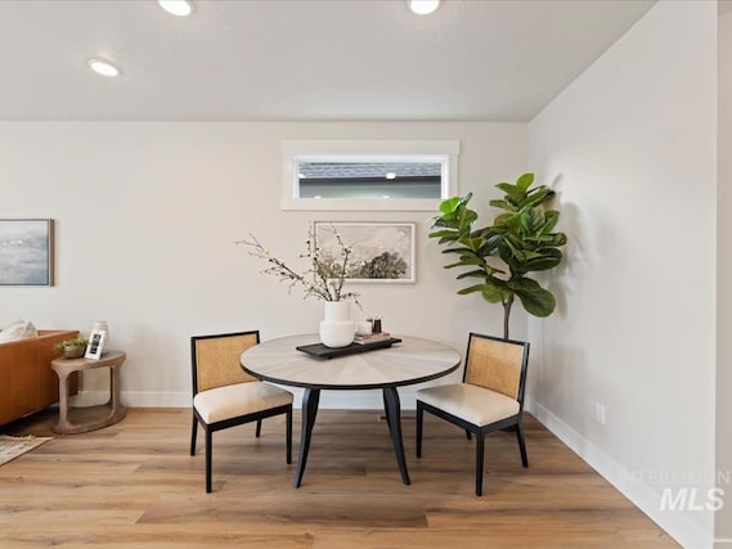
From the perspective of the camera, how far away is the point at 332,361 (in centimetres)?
199

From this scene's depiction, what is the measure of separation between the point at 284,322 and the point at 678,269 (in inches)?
106

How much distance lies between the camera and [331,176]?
3.22 meters

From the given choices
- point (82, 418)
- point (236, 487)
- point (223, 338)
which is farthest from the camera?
point (82, 418)

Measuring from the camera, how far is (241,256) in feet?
10.2

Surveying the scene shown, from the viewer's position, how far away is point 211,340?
2364 mm

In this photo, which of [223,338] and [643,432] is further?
[223,338]

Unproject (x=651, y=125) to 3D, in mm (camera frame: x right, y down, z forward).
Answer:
(1459, -764, 1775)

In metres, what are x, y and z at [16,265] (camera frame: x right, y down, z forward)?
(-3.12, -0.08, 3.05)

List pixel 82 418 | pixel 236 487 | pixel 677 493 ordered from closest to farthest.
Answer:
pixel 677 493 < pixel 236 487 < pixel 82 418

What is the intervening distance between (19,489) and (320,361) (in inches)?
73.2

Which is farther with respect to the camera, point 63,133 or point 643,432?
point 63,133

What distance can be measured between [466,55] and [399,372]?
1947 mm

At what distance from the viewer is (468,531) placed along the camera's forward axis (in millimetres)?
1665

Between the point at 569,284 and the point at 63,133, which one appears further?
the point at 63,133

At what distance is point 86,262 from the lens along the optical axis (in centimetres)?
310

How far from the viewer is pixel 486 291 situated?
2618mm

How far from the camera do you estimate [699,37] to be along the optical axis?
4.94 ft

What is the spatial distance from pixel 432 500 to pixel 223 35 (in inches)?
112

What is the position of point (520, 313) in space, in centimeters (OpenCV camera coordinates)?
(139, 35, 312)

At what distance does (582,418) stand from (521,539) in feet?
3.45

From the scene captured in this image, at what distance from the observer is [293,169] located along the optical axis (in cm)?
313

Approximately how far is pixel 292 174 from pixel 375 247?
39.3 inches
